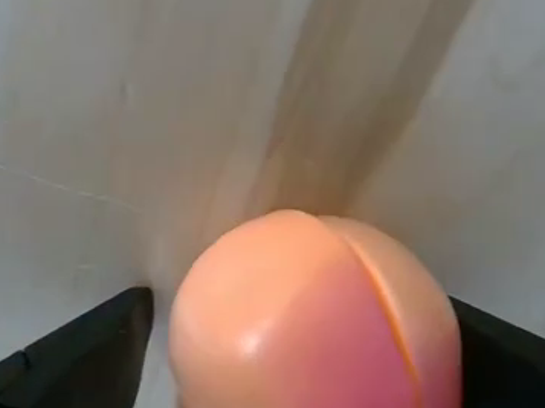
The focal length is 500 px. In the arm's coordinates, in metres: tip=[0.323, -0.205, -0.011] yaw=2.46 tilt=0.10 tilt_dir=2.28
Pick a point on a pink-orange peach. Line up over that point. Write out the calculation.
Pink-orange peach: at (318, 355)
Spot straight below the gripper: (290, 315)
Gap right in the picture ≈ -0.002 m
Gap up in the picture ≈ 0.014 m, ignoring height (the point only appears below the landing spot because of the viewpoint)
Picture right, in the arm's axes = (cos(yaw), sin(yaw)) = (cos(2.46), sin(2.46)) = (-0.777, 0.630)
Picture up, in the arm's axes = (-sin(yaw), cos(yaw)) = (-0.630, -0.777)
Move = gap right * picture right + gap up * picture up = -0.002 * (-0.777, 0.630) + 0.014 * (-0.630, -0.777) = (-0.007, -0.012) m
Goal = tip + move = (0.323, -0.205) + (-0.007, -0.012) = (0.316, -0.217) m
Length of the move = sqrt((-0.007)^2 + (-0.012)^2) = 0.014 m
Lined up to begin with (within 0.02 m)? 0.014 < 0.02, so yes
